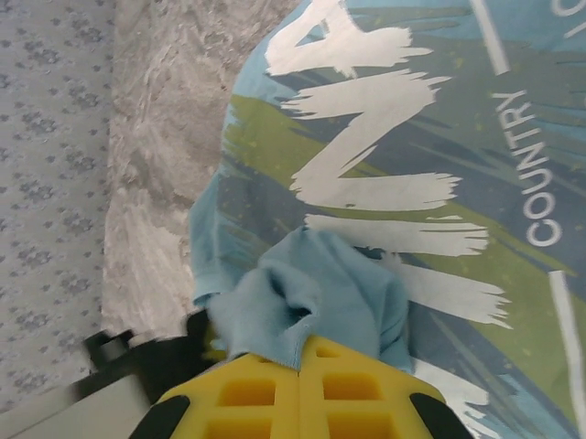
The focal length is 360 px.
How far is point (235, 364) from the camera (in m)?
0.077
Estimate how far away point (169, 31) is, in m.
0.438
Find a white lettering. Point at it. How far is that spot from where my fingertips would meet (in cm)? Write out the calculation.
Where the fingertips would meet: at (298, 355), depth ≈ 9.3 cm
White lettering: at (556, 230), depth ≈ 14.0 cm
Ahead = object depth - fingertip depth = 14.0 - 9.3 = 4.7 cm
Right of the fingertips ≈ 10.3 cm
Down from the fingertips ≈ -3.1 cm
Distance = √(ahead² + right² + down²) = √(4.7² + 10.3² + (-3.1)²) = 11.7 cm
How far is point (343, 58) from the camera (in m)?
0.214
